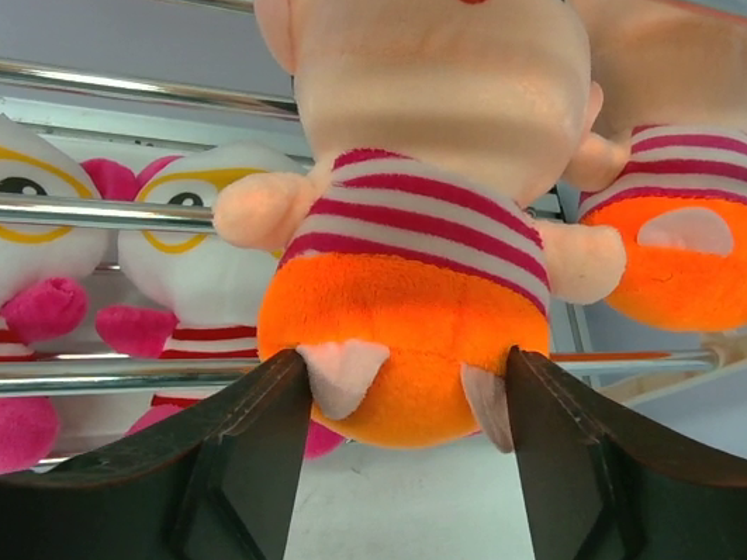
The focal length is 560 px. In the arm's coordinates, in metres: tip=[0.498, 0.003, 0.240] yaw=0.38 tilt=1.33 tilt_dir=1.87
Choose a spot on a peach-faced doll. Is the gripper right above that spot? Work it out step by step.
Peach-faced doll: pixel (426, 230)
Spot straight below the gripper: (398, 353)
Error right in the picture ≈ -0.001 m
Error up in the picture ≈ 0.023 m
Picture right, in the arm's axes = (cos(yaw), sin(yaw)) = (cos(0.38), sin(0.38)) = (0.929, 0.371)
Picture up, in the arm's axes = (-sin(yaw), cos(yaw)) = (-0.371, 0.929)
Move = error right × picture right + error up × picture up = -0.001 × (0.929, 0.371) + 0.023 × (-0.371, 0.929) = (-0.009, 0.021) m
Goal = tip + move = (0.498, 0.003) + (-0.009, 0.021) = (0.489, 0.024) m
Distance to move = √((-0.009)² + 0.021²) = 0.023 m
Lined up (within 0.02 m)? 0.023 ≥ 0.02, so no
